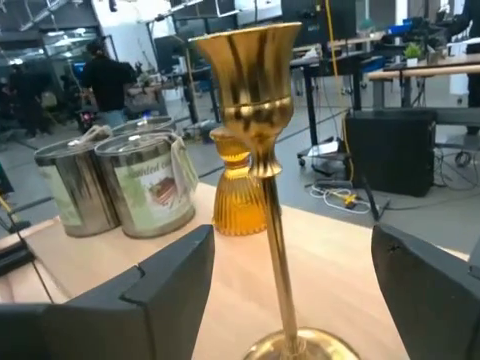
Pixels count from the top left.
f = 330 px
which side of the image does the amber holder at (237, 195) need to move toward to line up with the gripper?
1) left 2) right
=> 2)
Would the gripper's straight-line trajectory pass more than 1.3 cm from the brass candle stick holder at (259, 150)?
1) No 2) Yes
=> 2)
To end up at the brass candle stick holder at (259, 150), does the amber holder at (237, 195) have to move farther from the camera or closer to it?
1) farther 2) closer
=> 2)
